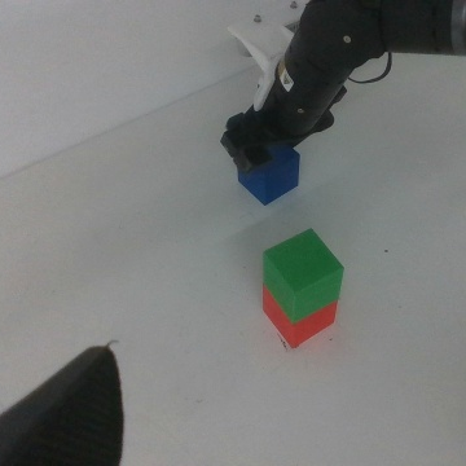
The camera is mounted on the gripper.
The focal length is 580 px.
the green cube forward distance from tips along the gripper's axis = 342 mm.
